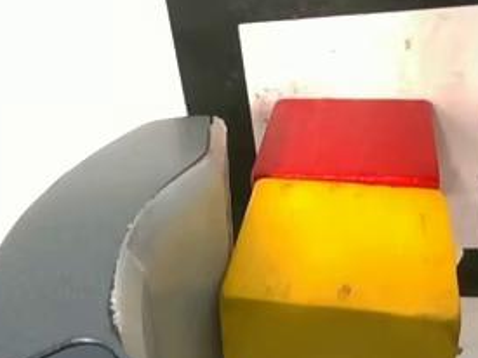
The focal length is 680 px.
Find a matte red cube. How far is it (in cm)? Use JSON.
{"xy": [325, 139], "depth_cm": 15.5}
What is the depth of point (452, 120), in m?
0.173
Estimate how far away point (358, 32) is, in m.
0.166
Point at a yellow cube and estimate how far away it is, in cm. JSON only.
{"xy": [338, 292], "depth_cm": 11.5}
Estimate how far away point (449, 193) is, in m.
0.185
